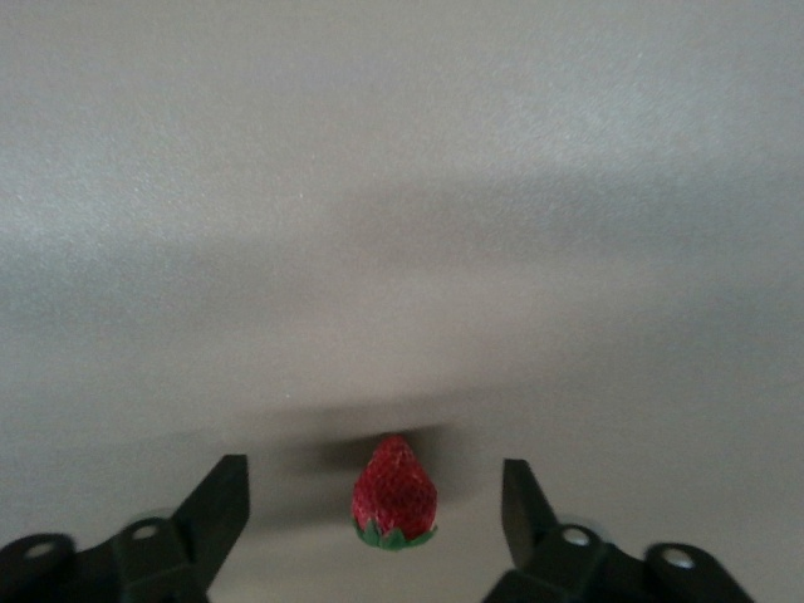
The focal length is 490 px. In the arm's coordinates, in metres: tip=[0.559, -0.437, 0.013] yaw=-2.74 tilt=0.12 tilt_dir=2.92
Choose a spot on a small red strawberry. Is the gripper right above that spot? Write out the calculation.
Small red strawberry: pixel (396, 494)
Where the gripper would land: (375, 490)
Gap right in the picture ~ 0.007 m
Gap up in the picture ~ 0.000 m
Picture right, in the arm's axes = (cos(yaw), sin(yaw)) = (cos(-2.74), sin(-2.74)) = (-0.920, -0.391)
Picture up, in the arm's axes = (-sin(yaw), cos(yaw)) = (0.391, -0.920)
Move = gap right * picture right + gap up * picture up = 0.007 * (-0.920, -0.391) + 0.000 * (0.391, -0.920) = (-0.006, -0.003) m
Goal = tip + move = (0.559, -0.437) + (-0.006, -0.003) = (0.553, -0.440) m
Distance to move = sqrt((-0.006)**2 + (-0.003)**2) = 0.007 m
Lined up (within 0.02 m)? 0.007 < 0.02, so yes
